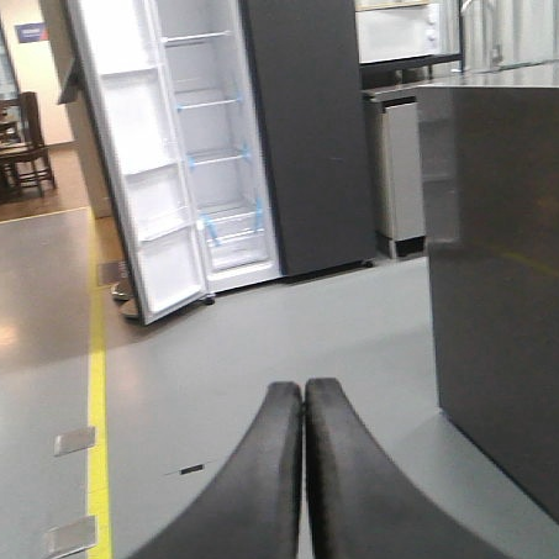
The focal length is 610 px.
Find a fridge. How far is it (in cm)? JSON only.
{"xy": [196, 67], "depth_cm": 298.7}
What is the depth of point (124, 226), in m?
2.365
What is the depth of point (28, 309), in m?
3.065
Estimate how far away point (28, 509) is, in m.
1.594
